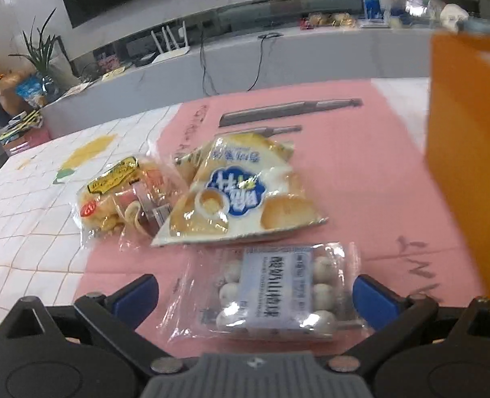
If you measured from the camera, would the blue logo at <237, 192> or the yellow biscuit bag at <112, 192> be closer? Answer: the blue logo
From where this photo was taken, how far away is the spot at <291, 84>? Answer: 135.2 centimeters
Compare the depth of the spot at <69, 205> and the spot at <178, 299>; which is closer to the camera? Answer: the spot at <178, 299>
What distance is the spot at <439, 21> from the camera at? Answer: 106.1 centimeters
